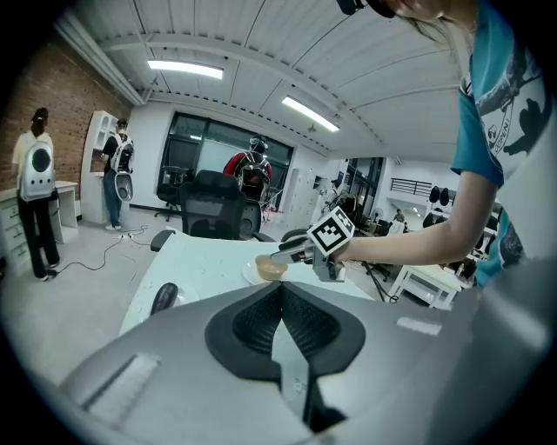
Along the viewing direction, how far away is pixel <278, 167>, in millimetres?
3984

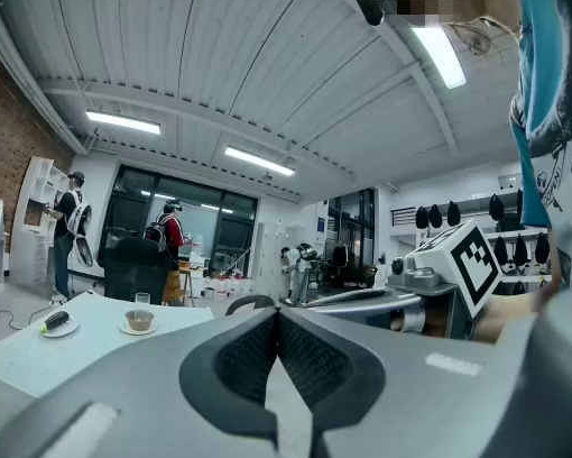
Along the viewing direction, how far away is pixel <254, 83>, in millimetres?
1512

